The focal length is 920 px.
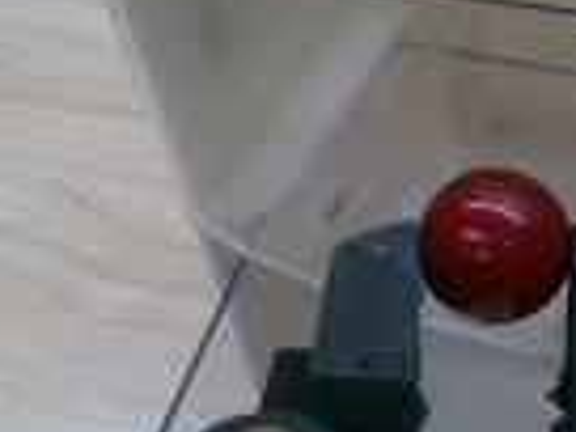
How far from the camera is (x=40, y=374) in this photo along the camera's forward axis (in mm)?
281

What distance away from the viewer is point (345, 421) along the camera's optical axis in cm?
7.5

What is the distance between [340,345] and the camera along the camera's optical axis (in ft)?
0.259

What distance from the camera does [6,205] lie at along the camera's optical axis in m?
0.338

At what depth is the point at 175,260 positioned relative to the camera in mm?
304

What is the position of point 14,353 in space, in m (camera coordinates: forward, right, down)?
(0.289, -0.081, 0.042)

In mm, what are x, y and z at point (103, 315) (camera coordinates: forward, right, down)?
(292, -55, 31)

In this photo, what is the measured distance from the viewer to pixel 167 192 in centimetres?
32.8

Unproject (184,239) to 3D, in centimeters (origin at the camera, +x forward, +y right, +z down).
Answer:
(31.0, -3.3, 0.8)

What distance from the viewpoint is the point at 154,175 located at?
335 mm

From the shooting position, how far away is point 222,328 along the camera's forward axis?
0.922 feet

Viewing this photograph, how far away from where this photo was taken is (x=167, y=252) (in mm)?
307

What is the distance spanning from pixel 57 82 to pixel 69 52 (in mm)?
20
